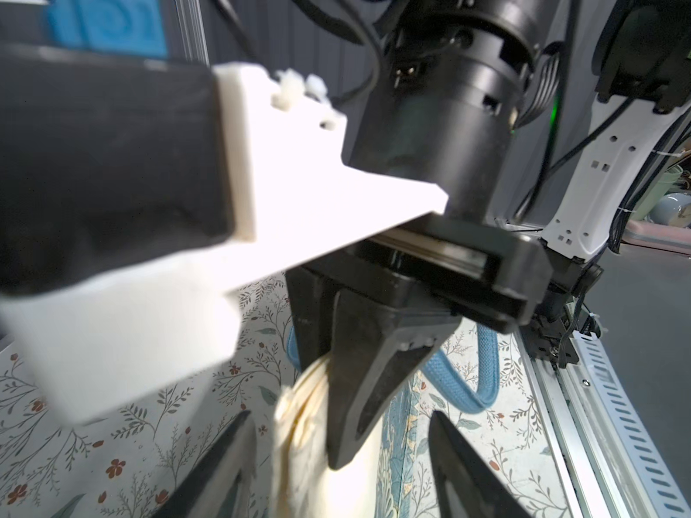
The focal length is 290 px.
Find the distance between the cream fabric at (307, 451) and the camera. I need it in centimeters. No need to be exact. Number only. Answer: 10
Measured from the camera, is the surface at (190, 21) farther than the surface at (346, 504)? (yes/no) Answer: Yes.
The surface at (443, 437) is how far from the camera in centimeters? No need to be exact. Number only. Answer: 8
Tell me whether the surface at (475, 206) is closer to the camera than the surface at (646, 505). (yes/no) Answer: Yes.
How far does the surface at (610, 489) lie from the point of view of this shot in centimeters? No need to be exact. Number only. Answer: 33
